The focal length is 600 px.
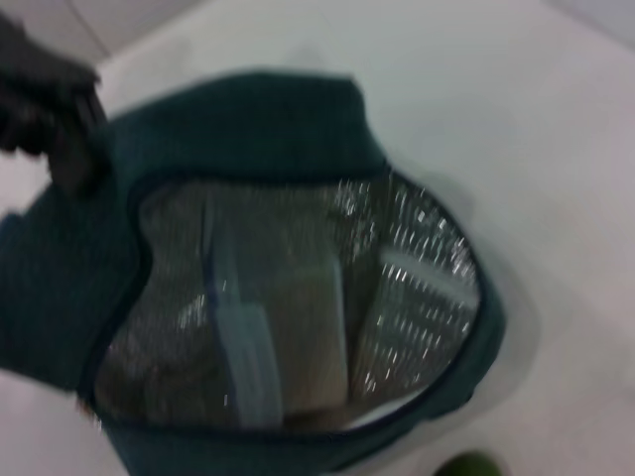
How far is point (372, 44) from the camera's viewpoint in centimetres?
55.2

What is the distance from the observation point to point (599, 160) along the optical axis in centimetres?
42.1

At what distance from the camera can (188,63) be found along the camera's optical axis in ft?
2.119

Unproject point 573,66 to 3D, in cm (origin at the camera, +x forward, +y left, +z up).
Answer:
(47.0, -19.3, 13.4)

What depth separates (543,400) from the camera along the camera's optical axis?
1.137ft

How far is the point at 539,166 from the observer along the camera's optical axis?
0.432 meters

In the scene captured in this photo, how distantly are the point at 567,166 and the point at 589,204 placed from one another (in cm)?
3.6

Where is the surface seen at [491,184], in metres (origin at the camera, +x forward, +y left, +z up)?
(0.434, -0.121, 0.040)

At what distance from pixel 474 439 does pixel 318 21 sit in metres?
0.427

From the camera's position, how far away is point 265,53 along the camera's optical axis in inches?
23.74

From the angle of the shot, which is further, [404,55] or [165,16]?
[165,16]

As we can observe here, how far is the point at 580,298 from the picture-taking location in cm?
37.1

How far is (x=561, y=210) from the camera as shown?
40.7cm

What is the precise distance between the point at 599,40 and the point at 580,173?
12.5 cm

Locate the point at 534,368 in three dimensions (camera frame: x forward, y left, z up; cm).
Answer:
(35.7, -12.4, -7.6)

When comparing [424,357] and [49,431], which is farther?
[49,431]

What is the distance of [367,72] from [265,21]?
163 mm

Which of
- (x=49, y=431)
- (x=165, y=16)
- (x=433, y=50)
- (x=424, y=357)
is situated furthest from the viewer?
(x=165, y=16)

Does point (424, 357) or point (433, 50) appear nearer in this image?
point (424, 357)

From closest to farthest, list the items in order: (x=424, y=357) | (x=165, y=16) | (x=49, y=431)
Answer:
(x=424, y=357) → (x=49, y=431) → (x=165, y=16)

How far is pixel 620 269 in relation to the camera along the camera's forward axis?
1.228 feet

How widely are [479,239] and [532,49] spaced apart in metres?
0.185

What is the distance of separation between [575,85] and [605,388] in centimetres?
23.6
